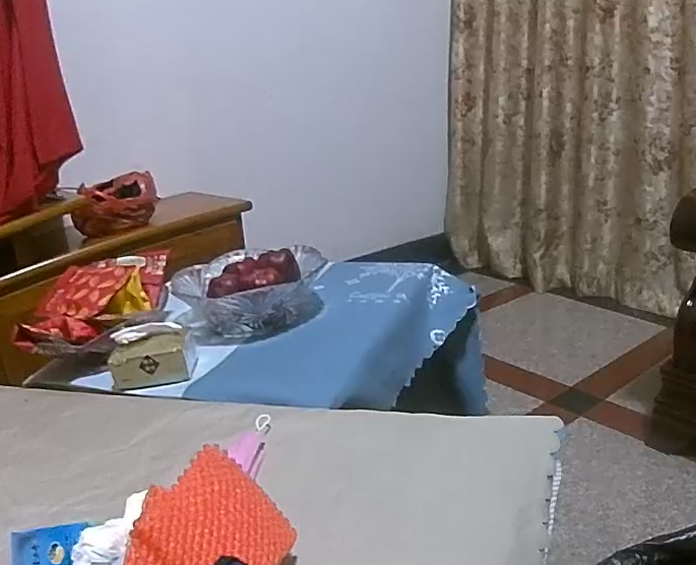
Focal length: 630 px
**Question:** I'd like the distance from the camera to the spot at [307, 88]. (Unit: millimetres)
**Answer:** 2323 mm

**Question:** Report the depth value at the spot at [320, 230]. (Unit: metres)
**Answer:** 2.495 m

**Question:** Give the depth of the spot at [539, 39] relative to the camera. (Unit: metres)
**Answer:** 2.288 m

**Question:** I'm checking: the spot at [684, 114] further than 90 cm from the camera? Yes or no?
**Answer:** yes

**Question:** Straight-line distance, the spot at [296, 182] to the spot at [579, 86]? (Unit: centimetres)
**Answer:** 112.8 cm

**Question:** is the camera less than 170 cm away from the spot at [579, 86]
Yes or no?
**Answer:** no

